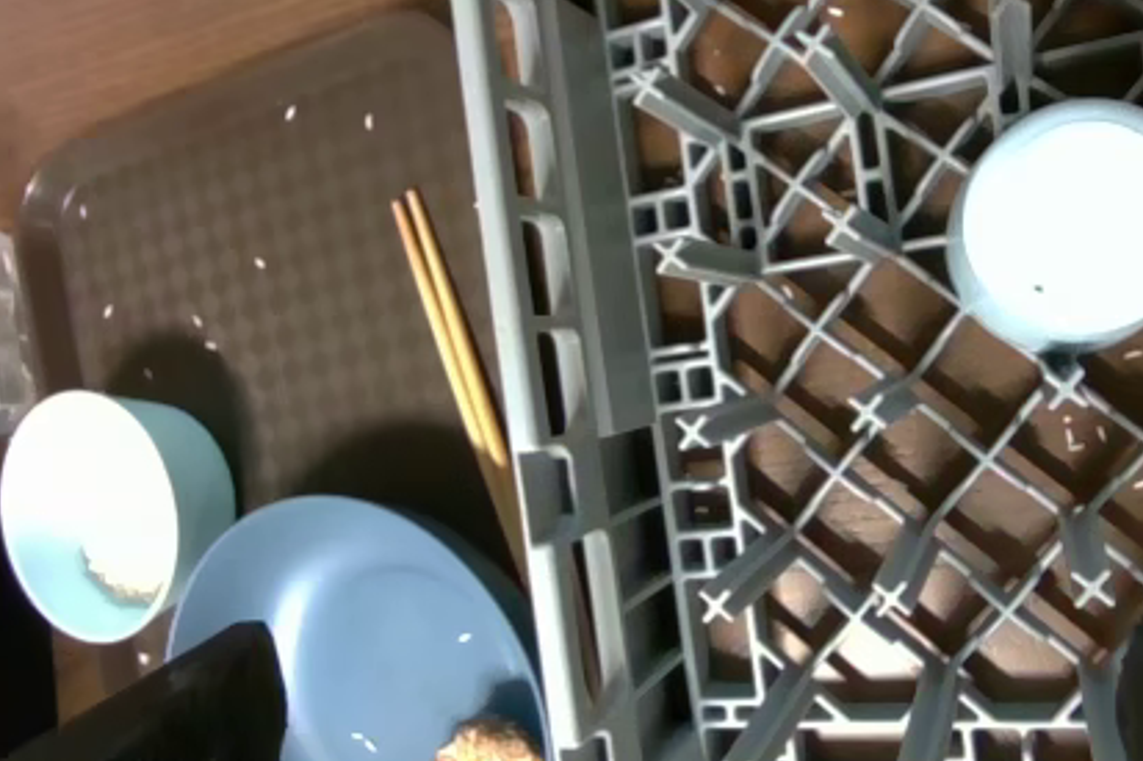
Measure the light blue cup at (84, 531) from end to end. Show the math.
Actual size ≈ 12.2 cm
Edge pixels: (33, 604), (172, 408)
Apparent size = √((172 - 33)² + (604 - 408)²) = 240 px
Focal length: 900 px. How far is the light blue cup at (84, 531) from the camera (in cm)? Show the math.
Depth = focal length × actual size / apparent size = 900 × 12.2 / 240 = 45.8 cm
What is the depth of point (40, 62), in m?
0.488
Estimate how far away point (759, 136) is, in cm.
34.3
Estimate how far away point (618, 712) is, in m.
0.310
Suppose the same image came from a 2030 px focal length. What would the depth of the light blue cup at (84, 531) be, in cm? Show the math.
Depth = focal length × actual size / apparent size = 2030 × 12.2 / 240 = 103.2 cm
